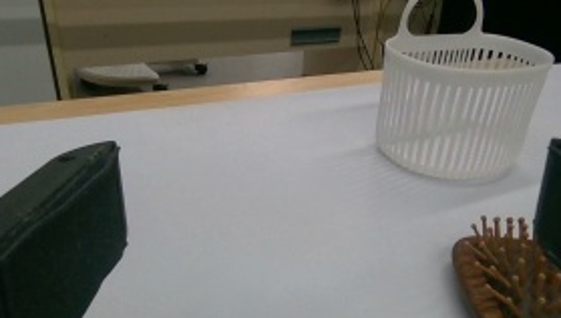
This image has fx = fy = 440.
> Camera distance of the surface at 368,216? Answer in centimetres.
Estimated at 30.3 cm.
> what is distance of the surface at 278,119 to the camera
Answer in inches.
Approximately 16.9 in.
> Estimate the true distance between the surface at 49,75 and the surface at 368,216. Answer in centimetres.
Looks like 130.3 cm.
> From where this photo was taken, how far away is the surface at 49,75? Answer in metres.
Depth: 1.316 m.
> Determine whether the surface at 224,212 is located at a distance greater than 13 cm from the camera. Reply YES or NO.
YES.
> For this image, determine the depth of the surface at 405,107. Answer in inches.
That's 13.0 in.
